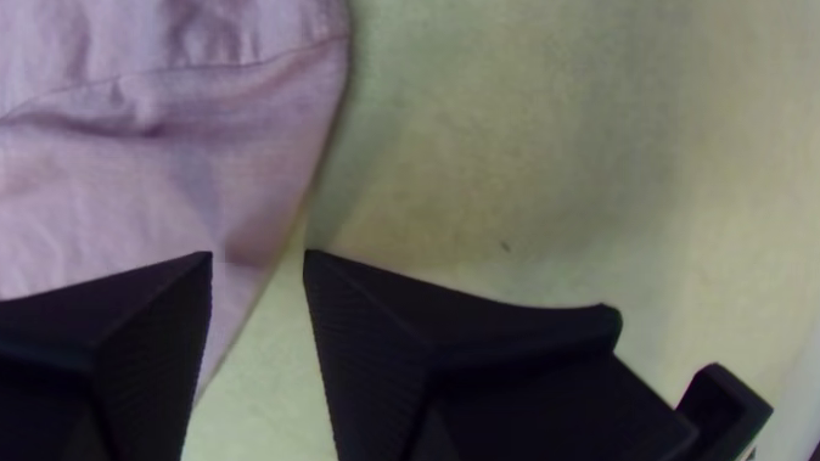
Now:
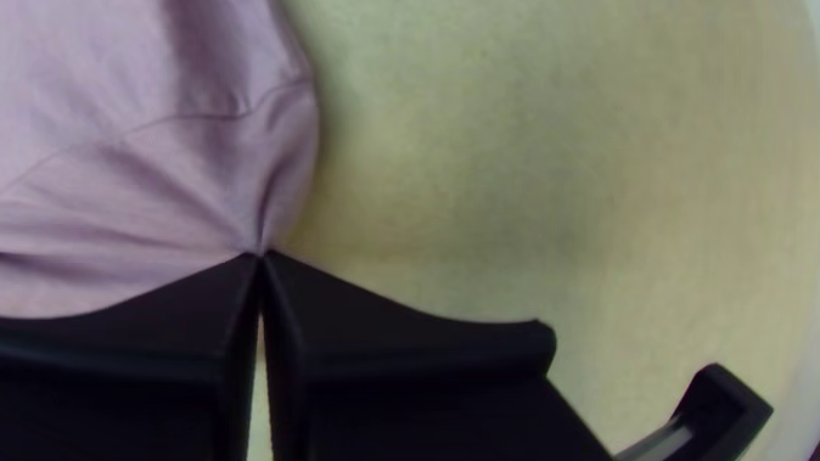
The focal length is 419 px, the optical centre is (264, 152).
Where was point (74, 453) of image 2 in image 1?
on the gripper
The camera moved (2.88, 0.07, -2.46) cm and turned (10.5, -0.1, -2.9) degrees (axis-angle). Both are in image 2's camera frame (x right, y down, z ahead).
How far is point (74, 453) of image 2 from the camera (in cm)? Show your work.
In image 1: it moves with the camera, so can't triangulate
Estimated depth: about 2.8 cm
